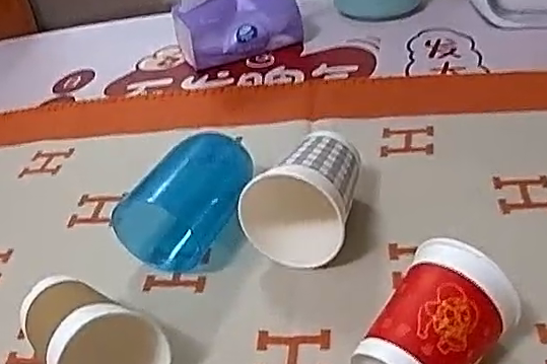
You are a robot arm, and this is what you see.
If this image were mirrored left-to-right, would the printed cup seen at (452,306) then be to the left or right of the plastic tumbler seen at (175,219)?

Left

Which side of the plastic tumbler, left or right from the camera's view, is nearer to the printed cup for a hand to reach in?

Right

